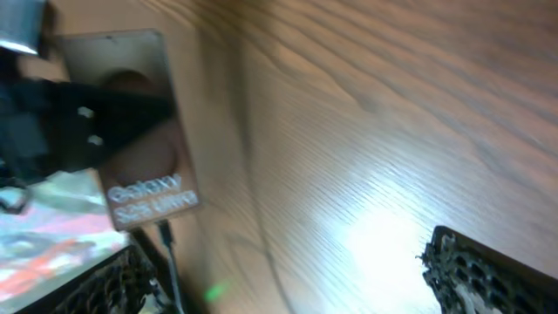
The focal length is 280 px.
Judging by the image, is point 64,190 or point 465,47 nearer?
point 465,47

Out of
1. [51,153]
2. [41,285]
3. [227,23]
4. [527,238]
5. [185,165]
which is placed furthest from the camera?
[41,285]

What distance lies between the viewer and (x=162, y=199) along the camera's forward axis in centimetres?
24.3

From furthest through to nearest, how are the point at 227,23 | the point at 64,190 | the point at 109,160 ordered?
the point at 64,190
the point at 227,23
the point at 109,160

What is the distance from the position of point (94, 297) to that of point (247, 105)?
9.21 inches

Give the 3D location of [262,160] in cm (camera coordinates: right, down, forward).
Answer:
(-1.4, 0.4, 28.7)

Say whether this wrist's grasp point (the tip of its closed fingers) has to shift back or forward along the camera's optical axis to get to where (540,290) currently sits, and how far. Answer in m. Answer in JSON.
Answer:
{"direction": "back", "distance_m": 0.039}

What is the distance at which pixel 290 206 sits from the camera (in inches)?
10.71

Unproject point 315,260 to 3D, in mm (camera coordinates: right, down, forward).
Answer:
(36, 98, 263)

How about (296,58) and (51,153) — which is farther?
(296,58)

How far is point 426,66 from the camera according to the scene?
176mm

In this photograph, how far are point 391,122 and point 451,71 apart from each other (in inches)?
1.82

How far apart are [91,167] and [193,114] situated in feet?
0.542

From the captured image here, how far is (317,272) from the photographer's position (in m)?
0.264

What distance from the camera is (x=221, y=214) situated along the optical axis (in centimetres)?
35.3

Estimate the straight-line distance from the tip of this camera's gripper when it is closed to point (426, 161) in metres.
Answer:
0.137

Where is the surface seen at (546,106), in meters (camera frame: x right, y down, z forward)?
(0.138, -0.025, 0.143)

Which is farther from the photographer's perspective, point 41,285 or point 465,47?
point 41,285

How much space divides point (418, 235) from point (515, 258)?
0.172 ft

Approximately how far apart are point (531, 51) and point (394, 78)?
0.225ft

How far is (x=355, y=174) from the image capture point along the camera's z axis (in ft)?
0.727

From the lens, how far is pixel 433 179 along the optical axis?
184 mm

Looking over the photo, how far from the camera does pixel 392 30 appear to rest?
185 millimetres

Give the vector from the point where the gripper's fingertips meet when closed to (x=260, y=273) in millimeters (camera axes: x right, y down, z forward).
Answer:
(-18, 99, 227)

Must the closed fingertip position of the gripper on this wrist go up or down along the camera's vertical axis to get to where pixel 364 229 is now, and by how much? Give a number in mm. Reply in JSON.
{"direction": "down", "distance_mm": 24}

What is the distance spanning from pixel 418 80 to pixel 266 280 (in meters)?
0.254

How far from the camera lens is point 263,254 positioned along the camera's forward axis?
311 mm
